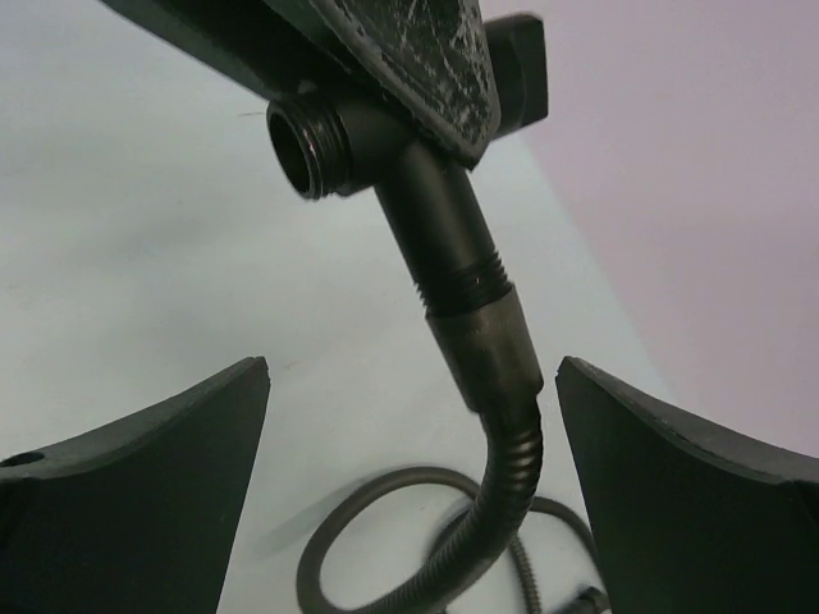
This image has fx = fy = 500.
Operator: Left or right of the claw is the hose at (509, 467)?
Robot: In this image, the hose at (509, 467) sits on the gripper's right.
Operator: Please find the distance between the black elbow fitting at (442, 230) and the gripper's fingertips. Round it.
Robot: From the end effector fingertips to the black elbow fitting at (442, 230) it is 6 cm.
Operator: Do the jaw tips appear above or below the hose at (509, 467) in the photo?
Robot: The jaw tips appear above the hose at (509, 467) in the photo.
